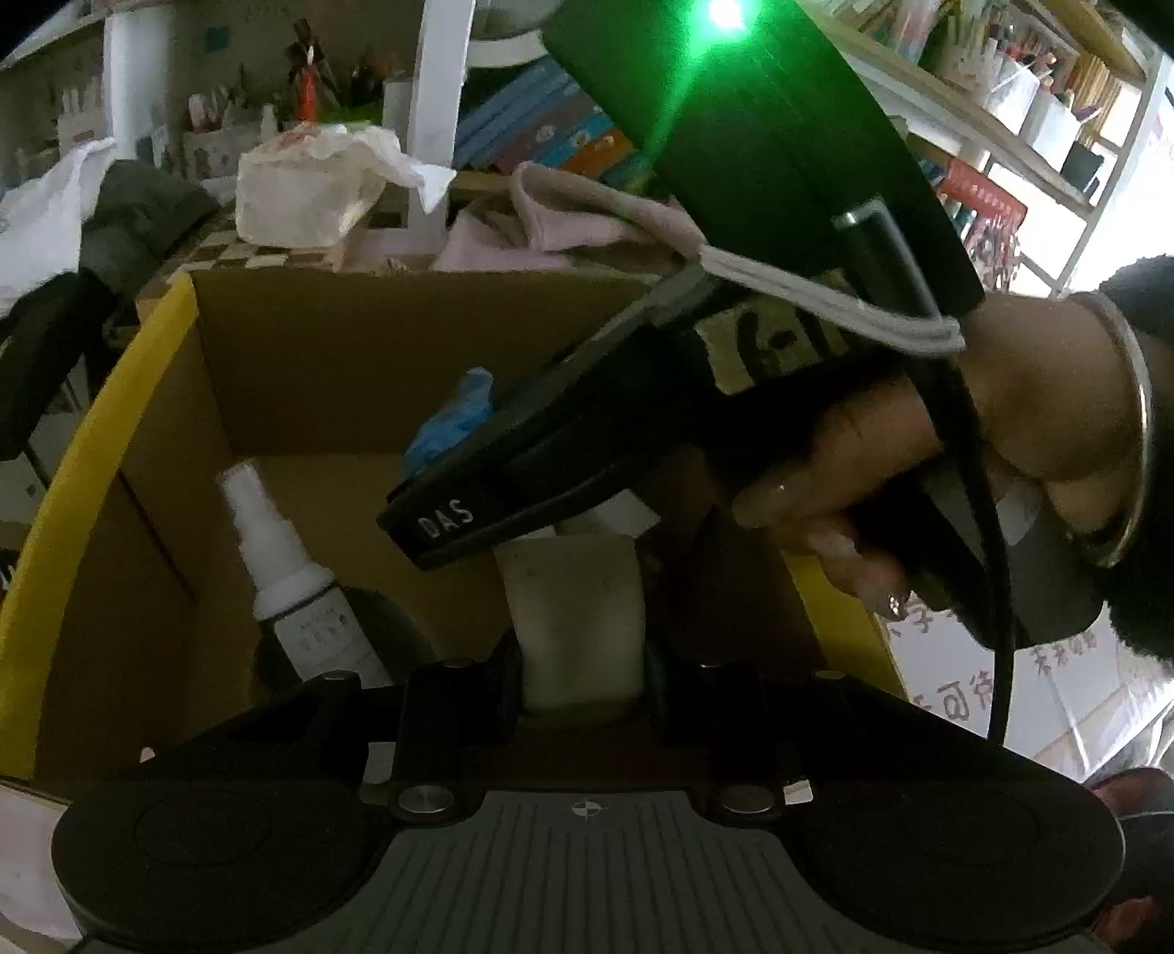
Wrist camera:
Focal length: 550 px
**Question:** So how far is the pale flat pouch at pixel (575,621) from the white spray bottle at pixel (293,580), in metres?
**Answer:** approximately 0.105 metres

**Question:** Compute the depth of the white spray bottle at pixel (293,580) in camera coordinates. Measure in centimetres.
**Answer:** approximately 16.0 centimetres

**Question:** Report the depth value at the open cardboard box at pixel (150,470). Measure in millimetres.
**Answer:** approximately 161 millimetres

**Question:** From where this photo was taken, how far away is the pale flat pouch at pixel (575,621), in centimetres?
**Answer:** approximately 11.2 centimetres

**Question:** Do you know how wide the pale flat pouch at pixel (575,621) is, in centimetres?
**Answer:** approximately 2.8 centimetres

